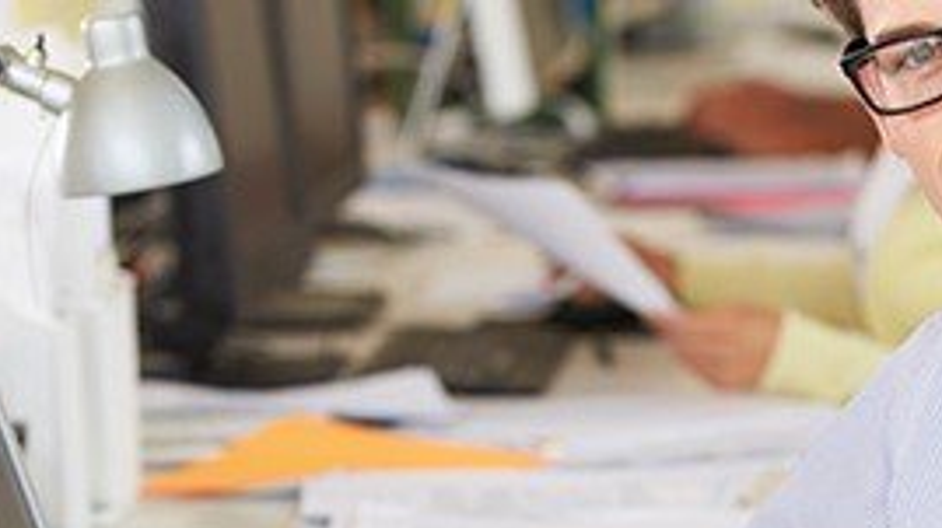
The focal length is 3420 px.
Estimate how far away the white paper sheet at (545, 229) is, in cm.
334.8
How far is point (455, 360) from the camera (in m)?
3.36
